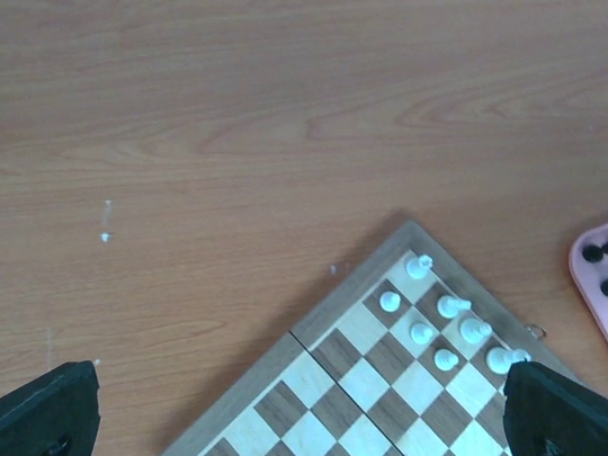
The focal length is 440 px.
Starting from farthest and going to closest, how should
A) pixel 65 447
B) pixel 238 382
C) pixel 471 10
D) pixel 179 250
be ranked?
pixel 471 10
pixel 179 250
pixel 238 382
pixel 65 447

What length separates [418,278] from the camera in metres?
0.368

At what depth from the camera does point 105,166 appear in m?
0.411

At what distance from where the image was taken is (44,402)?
7.5cm

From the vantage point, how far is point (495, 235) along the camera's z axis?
41.0 centimetres

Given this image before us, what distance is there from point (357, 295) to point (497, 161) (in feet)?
0.663

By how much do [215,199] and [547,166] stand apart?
0.325m

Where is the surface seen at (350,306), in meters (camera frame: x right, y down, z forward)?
(0.038, 0.064, 0.358)

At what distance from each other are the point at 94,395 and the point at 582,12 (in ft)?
1.991

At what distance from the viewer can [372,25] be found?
1.561 feet

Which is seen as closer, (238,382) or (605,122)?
(238,382)

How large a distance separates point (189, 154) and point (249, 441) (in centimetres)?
25.6

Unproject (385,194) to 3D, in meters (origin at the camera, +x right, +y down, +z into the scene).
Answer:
(0.077, -0.032, 0.416)

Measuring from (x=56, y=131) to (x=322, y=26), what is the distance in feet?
0.954

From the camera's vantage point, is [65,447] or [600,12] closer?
[65,447]

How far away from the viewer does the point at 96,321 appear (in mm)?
367

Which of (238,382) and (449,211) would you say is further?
(449,211)

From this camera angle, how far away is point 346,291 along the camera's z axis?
14.26 inches

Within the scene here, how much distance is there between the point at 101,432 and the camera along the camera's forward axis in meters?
0.342

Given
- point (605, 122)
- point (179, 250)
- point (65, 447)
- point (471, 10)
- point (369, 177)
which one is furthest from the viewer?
point (471, 10)

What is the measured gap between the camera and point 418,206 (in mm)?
414

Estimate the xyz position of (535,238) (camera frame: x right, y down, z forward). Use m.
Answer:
(0.216, 0.010, 0.411)

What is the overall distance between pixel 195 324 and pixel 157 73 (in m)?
0.256
